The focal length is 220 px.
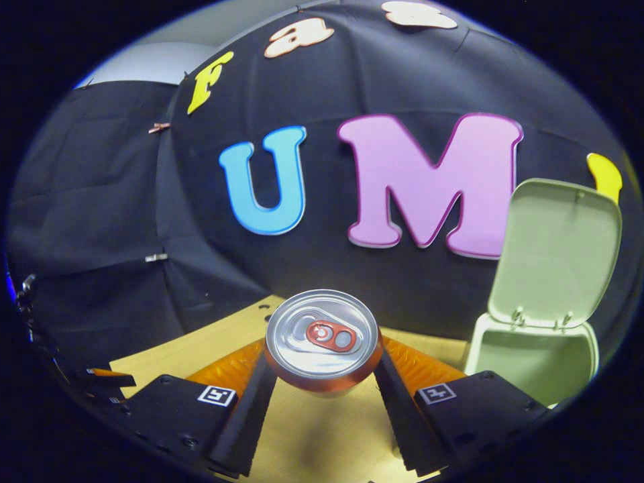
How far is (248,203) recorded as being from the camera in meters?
0.567

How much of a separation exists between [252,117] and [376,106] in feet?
1.063

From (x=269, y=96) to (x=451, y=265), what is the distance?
2.007ft

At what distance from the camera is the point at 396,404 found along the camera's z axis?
0.060 metres

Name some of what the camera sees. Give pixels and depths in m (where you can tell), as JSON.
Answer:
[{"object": "pop can", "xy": [323, 339], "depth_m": 0.083}, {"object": "pale green garbage bin", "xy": [530, 355]}]

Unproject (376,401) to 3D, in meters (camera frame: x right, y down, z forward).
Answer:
(0.111, 0.366, 0.310)

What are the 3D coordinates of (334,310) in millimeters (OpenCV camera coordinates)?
(6, 36, 93)

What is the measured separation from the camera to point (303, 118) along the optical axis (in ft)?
1.337

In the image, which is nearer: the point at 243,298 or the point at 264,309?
the point at 264,309

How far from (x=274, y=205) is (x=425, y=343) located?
1.910ft

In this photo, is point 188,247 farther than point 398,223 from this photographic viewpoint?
Yes

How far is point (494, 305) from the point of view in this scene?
19.4cm

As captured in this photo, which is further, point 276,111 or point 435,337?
point 435,337

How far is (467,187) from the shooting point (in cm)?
30.1

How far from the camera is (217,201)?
2.150 feet

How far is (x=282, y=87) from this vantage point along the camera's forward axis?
1.277 ft

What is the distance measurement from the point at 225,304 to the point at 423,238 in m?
0.861

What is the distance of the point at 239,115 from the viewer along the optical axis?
0.477m
